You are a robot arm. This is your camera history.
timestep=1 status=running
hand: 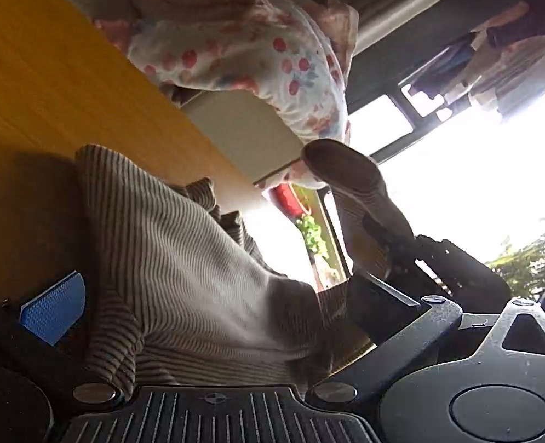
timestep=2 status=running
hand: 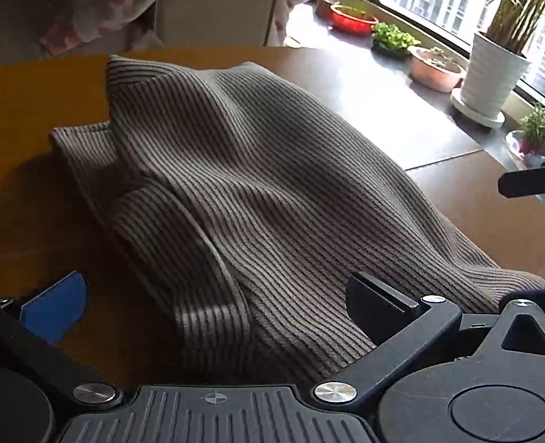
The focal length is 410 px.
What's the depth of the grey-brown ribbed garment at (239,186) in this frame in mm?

202 millimeters, roughly.

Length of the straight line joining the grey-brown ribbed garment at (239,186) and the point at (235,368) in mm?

approx 88 millimeters

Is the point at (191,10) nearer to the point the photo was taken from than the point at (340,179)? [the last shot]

Nope.

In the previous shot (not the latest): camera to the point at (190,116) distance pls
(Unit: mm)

Estimated at 666 millimeters.

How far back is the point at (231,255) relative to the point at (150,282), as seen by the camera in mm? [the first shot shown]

The point at (231,255) sits 109 millimeters further back.

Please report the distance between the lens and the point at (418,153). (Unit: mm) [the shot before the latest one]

Estimated at 2935 millimeters.

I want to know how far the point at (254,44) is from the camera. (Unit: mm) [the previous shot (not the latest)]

The point at (254,44) sits about 569 millimeters away.

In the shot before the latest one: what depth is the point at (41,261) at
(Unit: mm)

The camera is 184 millimeters from the point at (41,261).

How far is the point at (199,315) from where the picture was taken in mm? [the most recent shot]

It's about 158 millimeters away.

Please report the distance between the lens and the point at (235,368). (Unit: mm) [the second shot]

Roughly 162 millimeters.

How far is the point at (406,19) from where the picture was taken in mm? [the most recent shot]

I'd say 2469 millimeters.

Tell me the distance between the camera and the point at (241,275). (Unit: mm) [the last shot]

It's roughly 173 millimeters from the lens.

